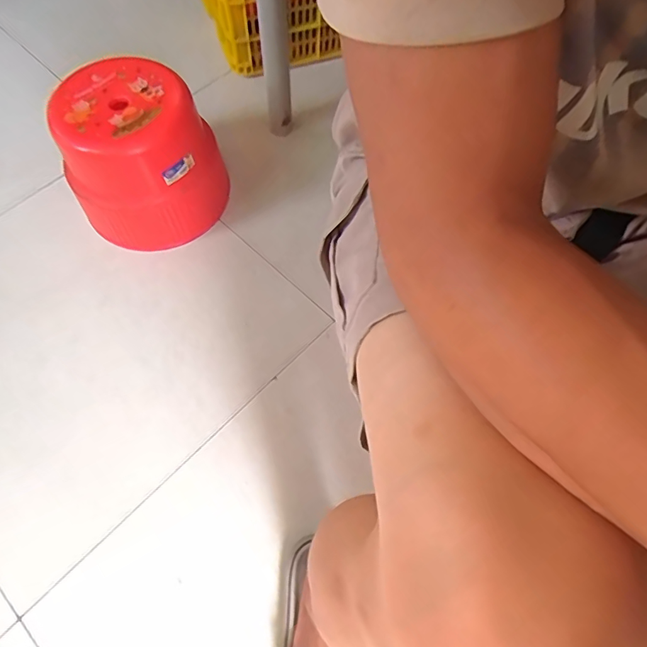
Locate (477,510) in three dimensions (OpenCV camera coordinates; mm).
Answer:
(63, 77, 186)

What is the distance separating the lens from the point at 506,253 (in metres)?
0.179

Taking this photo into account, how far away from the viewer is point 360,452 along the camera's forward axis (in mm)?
694

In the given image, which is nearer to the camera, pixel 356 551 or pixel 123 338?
pixel 356 551

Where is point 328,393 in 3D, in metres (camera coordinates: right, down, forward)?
(0.008, 0.113, 0.727)

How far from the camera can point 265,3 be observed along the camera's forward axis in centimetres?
69.2

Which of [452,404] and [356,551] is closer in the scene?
[452,404]

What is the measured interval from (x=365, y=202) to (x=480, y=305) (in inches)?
8.54

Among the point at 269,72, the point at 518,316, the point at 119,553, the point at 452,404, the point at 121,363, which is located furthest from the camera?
the point at 269,72

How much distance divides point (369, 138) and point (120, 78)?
25.37 inches

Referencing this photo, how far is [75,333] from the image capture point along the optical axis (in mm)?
723

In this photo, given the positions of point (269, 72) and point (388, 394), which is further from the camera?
point (269, 72)

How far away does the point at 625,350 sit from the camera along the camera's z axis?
0.163 m

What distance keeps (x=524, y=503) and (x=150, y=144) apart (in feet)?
2.166

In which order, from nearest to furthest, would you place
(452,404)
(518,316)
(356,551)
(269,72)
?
(518,316) < (452,404) < (356,551) < (269,72)

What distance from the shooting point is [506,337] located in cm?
17.7

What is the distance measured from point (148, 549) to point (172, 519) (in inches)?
1.82

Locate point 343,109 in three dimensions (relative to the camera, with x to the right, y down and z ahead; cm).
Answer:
(1.8, -19.1, 40.4)

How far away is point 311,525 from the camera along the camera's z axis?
2.093 feet

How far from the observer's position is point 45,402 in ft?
2.183

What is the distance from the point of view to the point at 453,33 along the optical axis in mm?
159

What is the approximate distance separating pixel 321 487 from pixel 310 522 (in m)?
0.050

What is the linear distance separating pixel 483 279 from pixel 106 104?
27.19 inches
